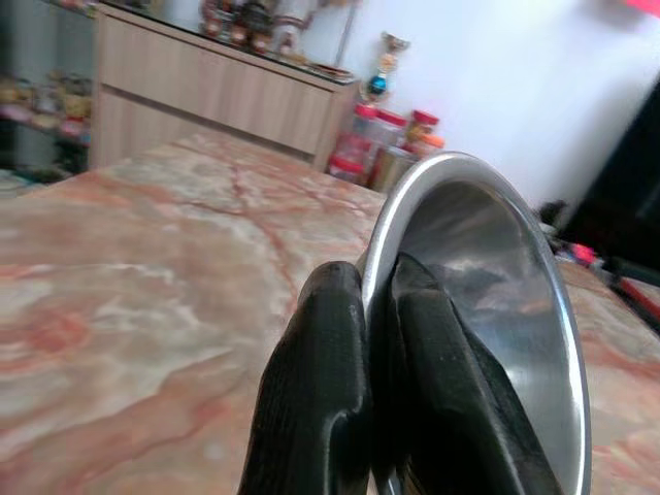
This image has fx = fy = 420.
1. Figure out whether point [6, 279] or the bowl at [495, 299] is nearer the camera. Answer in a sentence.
For the bowl at [495, 299] versus point [6, 279], closer to the camera is the bowl at [495, 299].
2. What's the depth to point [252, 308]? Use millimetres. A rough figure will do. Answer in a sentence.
Looking through the camera, point [252, 308] is about 400 millimeters away.
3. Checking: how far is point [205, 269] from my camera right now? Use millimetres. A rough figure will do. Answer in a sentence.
Point [205, 269] has a depth from the camera of 434 millimeters.
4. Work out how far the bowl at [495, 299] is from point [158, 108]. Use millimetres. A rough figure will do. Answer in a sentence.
Measured in 3D, the distance from the bowl at [495, 299] to point [158, 108] is 1034 millimeters.
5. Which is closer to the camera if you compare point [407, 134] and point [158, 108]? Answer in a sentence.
From the camera's viewpoint, the closer of point [407, 134] and point [158, 108] is point [158, 108].
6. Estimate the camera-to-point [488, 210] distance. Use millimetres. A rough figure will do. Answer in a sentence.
The camera is separated from point [488, 210] by 154 millimeters.
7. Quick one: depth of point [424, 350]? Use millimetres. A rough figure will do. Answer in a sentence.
The depth of point [424, 350] is 64 millimeters.
